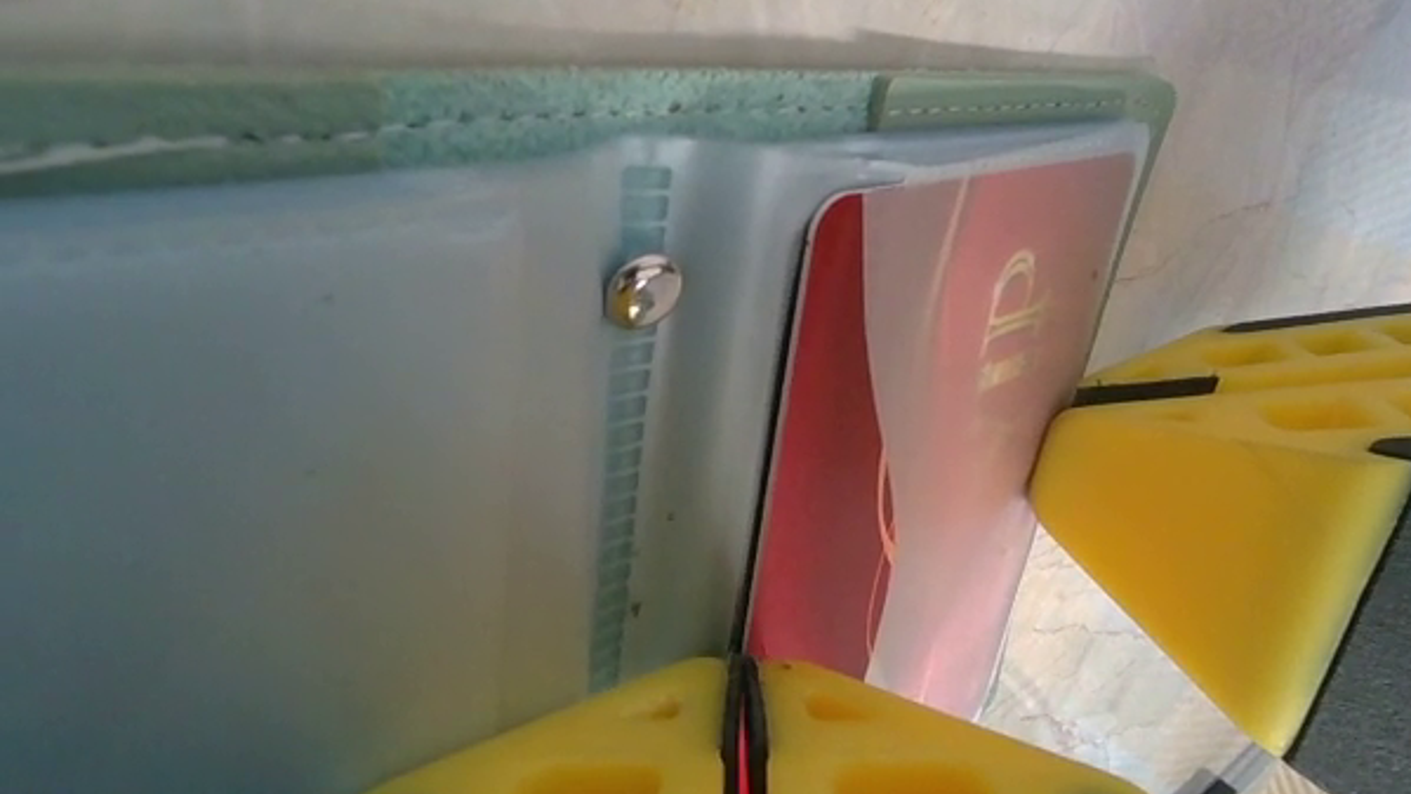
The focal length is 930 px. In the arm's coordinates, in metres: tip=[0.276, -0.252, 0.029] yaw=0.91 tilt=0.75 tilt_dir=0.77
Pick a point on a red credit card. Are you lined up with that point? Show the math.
Red credit card: at (943, 378)
Going straight down, the gripper lands at: (697, 662)
Gap right in the picture: about 0.030 m
Gap up in the picture: about 0.025 m
Picture right, in the arm's axes = (cos(yaw), sin(yaw)) = (cos(0.91), sin(0.91)) = (0.614, 0.790)
Picture up, in the arm's axes = (-sin(yaw), cos(yaw)) = (-0.790, 0.614)
Move = gap right * picture right + gap up * picture up = 0.030 * (0.614, 0.790) + 0.025 * (-0.790, 0.614) = (-0.001, 0.039) m
Goal = tip + move = (0.276, -0.252) + (-0.001, 0.039) = (0.275, -0.213) m
Distance to move = sqrt((-0.001)^2 + 0.039^2) = 0.039 m
Lined up (within 0.02 m)? 0.039 >= 0.02, so no
